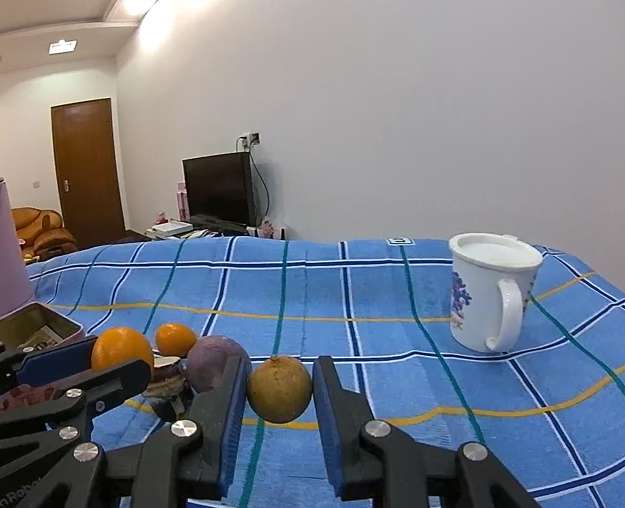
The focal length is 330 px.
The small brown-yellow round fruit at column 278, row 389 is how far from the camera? 4.3 inches
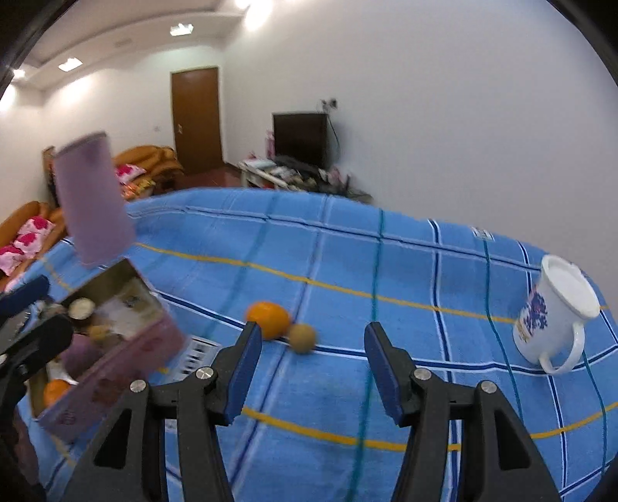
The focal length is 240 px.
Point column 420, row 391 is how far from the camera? 2.6 inches
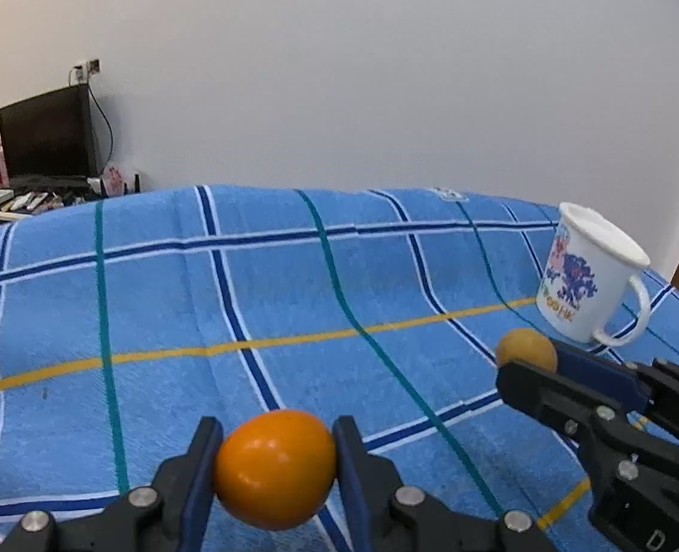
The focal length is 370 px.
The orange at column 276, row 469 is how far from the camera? 3.3 inches
